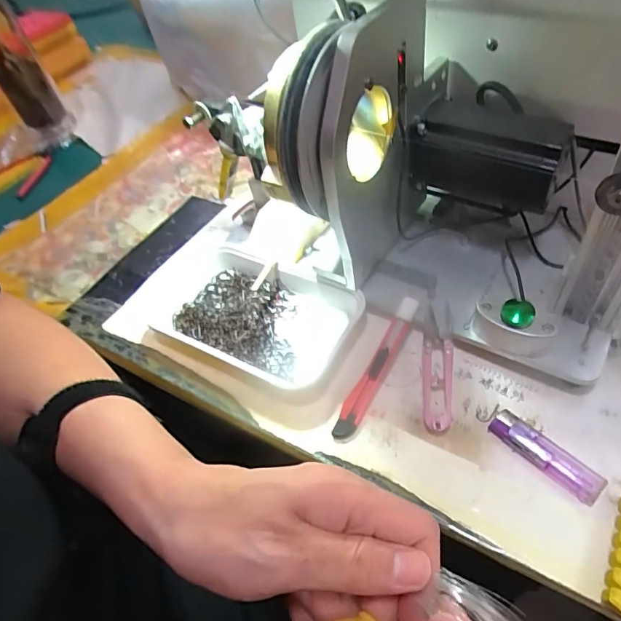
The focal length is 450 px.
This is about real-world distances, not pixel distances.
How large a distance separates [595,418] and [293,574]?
0.233m

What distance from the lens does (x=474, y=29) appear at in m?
0.359

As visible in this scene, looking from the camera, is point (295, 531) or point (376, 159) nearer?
point (295, 531)

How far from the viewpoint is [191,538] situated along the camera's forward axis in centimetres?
20.9

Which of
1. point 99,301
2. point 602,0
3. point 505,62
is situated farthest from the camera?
point 99,301

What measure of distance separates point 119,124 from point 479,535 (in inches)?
33.14

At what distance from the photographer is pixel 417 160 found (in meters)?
0.353

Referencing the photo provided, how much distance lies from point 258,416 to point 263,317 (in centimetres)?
9.6

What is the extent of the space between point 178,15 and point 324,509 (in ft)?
2.953

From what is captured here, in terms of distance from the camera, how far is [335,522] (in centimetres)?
20.7

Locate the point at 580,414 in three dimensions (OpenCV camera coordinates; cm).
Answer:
(19.3, 7.5, 29.6)

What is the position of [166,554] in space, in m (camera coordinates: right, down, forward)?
(-0.066, 0.115, 0.217)

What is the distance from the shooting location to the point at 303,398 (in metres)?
0.353

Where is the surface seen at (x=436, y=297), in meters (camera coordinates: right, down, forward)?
(0.106, -0.010, 0.362)

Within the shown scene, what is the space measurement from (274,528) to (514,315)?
21.0 cm

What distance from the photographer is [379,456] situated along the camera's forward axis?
0.997 feet

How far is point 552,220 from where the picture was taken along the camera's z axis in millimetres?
400

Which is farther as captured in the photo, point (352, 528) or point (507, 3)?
point (507, 3)

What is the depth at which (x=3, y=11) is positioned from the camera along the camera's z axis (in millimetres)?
775

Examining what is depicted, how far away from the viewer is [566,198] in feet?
1.287

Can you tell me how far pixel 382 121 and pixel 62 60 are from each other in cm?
117.4

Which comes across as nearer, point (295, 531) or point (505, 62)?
point (295, 531)

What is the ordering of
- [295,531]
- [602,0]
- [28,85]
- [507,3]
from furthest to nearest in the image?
[28,85] > [507,3] > [602,0] > [295,531]
